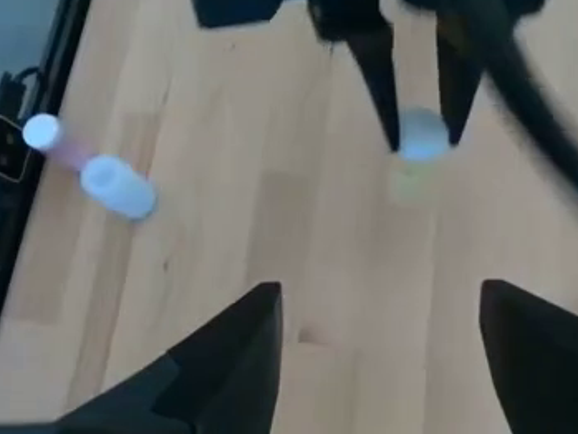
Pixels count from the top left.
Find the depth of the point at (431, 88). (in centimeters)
Looks like 44.0 cm.
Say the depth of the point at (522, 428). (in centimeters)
9.1 cm.
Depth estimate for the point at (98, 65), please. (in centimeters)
I'd estimate 49.8 cm.
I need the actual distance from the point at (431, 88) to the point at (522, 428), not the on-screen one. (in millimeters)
386 mm
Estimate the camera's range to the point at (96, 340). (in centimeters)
Estimated at 42.4 cm.
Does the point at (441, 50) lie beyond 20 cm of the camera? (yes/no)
Yes
